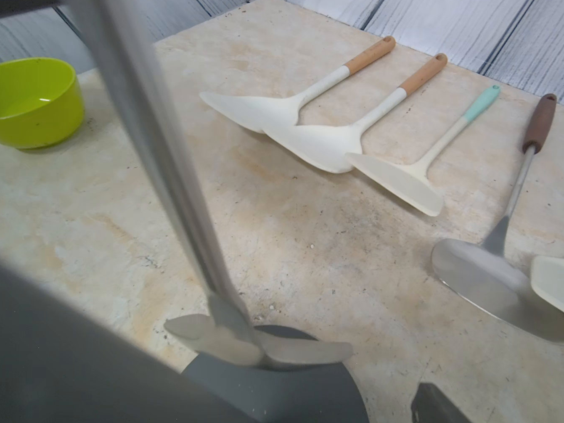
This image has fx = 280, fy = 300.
What's the depth to point x=396, y=363? Give it in centimeters. -> 19.0 centimetres
What's the depth to point x=338, y=338? Give it in centimeters. -> 20.3 centimetres
What's the depth to point x=247, y=394? Give it in centimeters. -> 18.4 centimetres
What's the depth to point x=239, y=128? Give it in centimeters. -> 35.7 centimetres
